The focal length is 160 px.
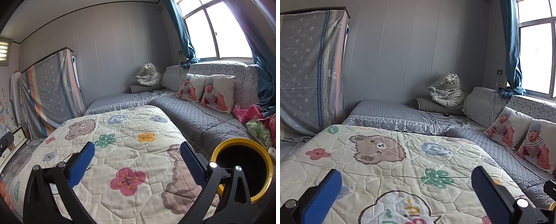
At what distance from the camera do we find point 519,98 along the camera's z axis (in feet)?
5.030

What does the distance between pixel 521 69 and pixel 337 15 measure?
8.098ft

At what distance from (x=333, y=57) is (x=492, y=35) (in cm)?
249.9

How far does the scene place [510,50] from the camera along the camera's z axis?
1.769m

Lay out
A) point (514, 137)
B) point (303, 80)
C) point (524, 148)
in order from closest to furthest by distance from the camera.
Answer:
point (524, 148), point (514, 137), point (303, 80)

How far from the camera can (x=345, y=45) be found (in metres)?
2.034

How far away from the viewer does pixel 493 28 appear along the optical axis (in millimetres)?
2341

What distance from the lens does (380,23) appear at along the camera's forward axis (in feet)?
6.866

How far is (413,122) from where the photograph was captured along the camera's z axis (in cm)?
150.0

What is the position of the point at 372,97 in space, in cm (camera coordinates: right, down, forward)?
(-66.6, -21.0, 230.1)

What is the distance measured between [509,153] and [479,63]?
1.942 meters

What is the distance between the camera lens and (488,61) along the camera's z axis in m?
2.558

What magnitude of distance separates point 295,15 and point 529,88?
315.2cm

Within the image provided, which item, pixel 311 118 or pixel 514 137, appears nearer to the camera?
pixel 514 137

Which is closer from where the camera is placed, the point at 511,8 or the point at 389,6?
the point at 511,8

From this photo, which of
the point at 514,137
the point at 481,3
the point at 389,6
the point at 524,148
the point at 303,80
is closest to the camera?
the point at 524,148

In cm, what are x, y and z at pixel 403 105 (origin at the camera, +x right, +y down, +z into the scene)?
(-20.9, -10.0, 234.2)

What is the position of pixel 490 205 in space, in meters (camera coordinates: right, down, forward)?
(0.044, 0.054, 0.077)

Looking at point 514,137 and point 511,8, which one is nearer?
point 514,137

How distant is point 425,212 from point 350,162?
259 mm

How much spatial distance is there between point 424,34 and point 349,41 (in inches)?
44.22

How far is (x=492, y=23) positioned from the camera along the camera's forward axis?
92.97 inches

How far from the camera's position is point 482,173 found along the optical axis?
9.0 centimetres
